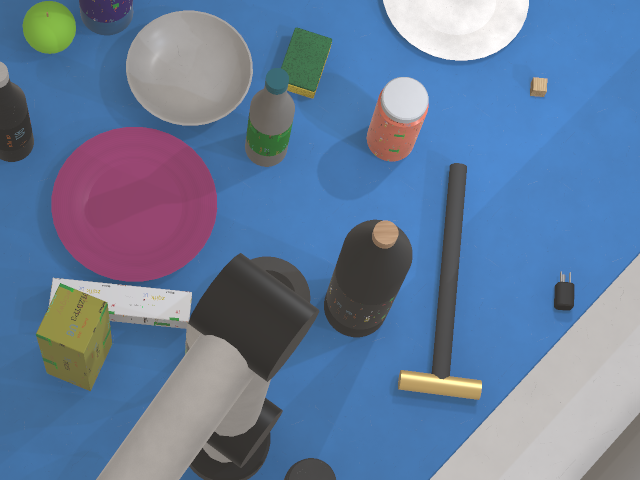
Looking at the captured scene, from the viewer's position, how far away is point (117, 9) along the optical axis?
7.182ft

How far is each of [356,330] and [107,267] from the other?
348 mm

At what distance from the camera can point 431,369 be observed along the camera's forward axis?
7.022ft

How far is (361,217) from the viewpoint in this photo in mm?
2202

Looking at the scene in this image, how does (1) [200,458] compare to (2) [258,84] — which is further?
(2) [258,84]

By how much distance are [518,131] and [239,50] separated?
16.45 inches

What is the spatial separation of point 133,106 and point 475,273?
536 mm

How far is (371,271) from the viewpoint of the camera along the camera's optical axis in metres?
1.909

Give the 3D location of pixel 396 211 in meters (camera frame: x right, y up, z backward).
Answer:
(0.108, 0.040, -2.210)

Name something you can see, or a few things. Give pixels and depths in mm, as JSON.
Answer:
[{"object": "sponge", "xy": [306, 61], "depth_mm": 2238}, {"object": "block", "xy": [538, 87], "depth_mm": 2271}]

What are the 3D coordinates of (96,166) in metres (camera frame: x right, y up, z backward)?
(-0.310, 0.102, -2.180)

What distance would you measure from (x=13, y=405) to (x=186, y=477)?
247 mm

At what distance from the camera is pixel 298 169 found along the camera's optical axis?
2.216m

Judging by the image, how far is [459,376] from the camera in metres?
2.141

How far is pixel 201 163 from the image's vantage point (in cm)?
218.7

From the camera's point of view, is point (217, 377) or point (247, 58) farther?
point (247, 58)

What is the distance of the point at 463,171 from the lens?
7.262 ft

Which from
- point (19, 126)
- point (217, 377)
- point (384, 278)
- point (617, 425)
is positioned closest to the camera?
point (217, 377)
